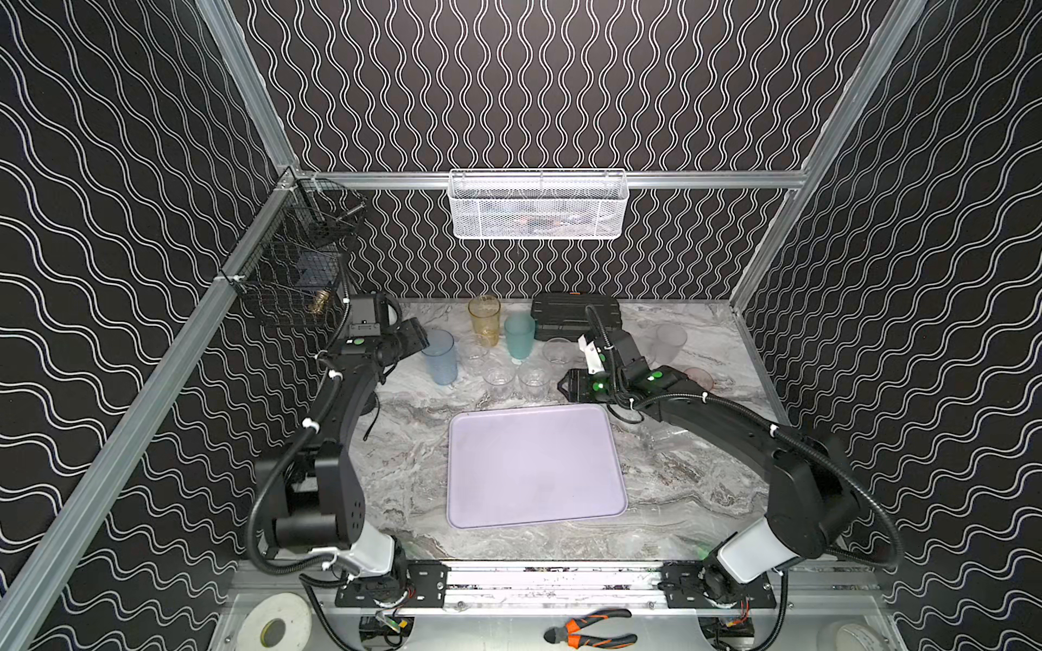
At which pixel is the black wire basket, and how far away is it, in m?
(290, 265), 0.952 m
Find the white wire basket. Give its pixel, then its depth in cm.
(525, 204), 61.5 cm
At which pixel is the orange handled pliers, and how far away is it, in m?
(569, 633), 0.701 m
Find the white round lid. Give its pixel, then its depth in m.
(845, 635), 0.714 m
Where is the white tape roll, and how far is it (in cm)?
(288, 607), 73.1 cm
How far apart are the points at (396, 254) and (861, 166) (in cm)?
109.5
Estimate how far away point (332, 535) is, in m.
0.45
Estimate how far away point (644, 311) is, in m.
1.20
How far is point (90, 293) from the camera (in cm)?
106.6
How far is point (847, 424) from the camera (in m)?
0.82
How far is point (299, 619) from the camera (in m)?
0.71
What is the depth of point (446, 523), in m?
0.82
